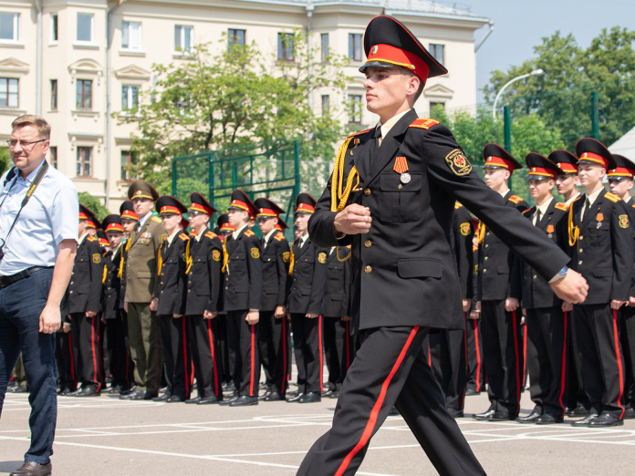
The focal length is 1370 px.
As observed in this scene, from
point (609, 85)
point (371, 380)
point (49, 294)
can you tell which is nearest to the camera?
point (371, 380)

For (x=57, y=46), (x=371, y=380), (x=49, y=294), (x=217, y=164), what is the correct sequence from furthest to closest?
(x=57, y=46), (x=217, y=164), (x=49, y=294), (x=371, y=380)

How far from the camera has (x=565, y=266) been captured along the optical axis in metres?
5.29

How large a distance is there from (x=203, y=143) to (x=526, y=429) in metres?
52.4

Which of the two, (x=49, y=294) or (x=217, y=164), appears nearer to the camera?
(x=49, y=294)

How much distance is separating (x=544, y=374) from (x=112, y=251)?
7358 mm

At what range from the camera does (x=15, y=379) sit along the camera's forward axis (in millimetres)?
19425

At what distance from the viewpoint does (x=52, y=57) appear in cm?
6901

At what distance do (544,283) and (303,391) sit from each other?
14.2ft

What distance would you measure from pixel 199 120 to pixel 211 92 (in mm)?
1412

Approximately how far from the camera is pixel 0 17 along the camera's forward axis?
2692 inches

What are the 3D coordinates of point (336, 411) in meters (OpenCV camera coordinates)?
(0.07, 0.67, 5.27)

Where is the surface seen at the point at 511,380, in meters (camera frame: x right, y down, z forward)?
(1.70, 1.26, 11.96)

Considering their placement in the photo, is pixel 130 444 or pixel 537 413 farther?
pixel 537 413

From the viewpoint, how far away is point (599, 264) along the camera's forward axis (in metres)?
11.6

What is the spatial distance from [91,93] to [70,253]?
6283 cm

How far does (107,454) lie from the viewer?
933 cm

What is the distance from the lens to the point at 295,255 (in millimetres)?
15597

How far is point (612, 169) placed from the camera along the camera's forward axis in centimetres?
1233

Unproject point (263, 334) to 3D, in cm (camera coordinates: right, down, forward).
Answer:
(-63, 112, 1594)

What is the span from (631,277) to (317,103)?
6155cm

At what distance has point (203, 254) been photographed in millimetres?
15019

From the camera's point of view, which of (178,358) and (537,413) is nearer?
(537,413)
